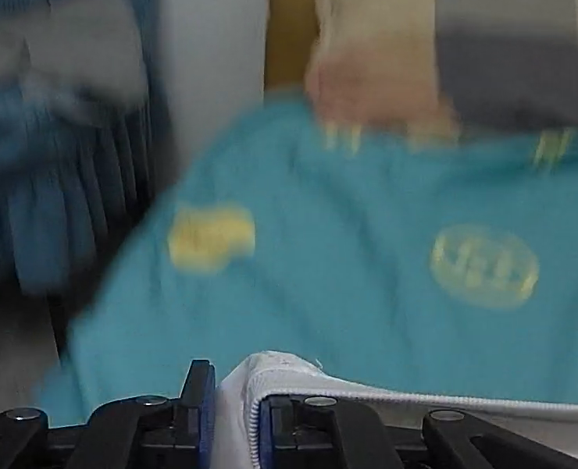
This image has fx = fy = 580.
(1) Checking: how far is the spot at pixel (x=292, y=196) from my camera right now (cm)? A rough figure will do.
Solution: 39cm.
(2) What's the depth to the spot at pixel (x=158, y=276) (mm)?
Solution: 311mm.
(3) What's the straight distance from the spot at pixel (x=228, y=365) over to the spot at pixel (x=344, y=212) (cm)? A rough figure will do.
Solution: 15cm.
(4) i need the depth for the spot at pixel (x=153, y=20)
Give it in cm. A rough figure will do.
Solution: 88cm.
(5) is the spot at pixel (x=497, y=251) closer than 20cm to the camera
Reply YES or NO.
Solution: NO.
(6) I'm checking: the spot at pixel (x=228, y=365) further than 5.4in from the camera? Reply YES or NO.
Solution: YES.
